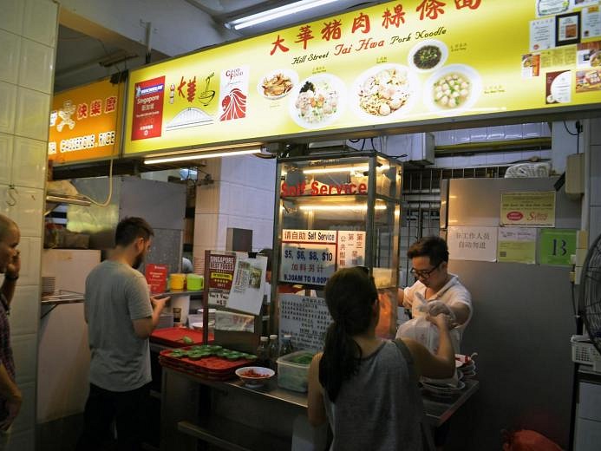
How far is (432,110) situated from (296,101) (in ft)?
2.64

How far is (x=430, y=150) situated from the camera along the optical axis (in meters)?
5.48

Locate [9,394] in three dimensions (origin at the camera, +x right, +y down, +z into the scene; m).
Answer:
(-1.27, 0.73, 1.87)

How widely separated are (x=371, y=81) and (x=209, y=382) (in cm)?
187

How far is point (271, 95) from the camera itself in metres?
2.67

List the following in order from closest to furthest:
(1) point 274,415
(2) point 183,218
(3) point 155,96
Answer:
(1) point 274,415, (3) point 155,96, (2) point 183,218

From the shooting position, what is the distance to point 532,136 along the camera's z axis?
5.08m

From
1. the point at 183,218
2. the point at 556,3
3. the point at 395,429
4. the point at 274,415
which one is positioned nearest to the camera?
the point at 395,429

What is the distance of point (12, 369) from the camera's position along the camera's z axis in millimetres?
2031

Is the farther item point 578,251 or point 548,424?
point 548,424

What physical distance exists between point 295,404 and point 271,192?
12.6 feet

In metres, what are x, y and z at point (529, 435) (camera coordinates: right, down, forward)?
(1.60, 1.47, 3.08)

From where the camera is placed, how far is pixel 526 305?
12.2ft

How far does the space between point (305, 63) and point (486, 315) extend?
8.80 ft

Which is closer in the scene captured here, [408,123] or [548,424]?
[408,123]

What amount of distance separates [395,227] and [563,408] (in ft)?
7.21

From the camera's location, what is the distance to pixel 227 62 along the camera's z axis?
9.50 feet

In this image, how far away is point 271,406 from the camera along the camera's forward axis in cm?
257

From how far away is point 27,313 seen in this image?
262 cm

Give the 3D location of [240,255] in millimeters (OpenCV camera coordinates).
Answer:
(-397, 198, 2878)

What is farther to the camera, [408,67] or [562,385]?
[562,385]

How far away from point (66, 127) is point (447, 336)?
3.74m

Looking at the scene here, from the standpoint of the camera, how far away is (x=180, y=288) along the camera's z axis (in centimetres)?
418
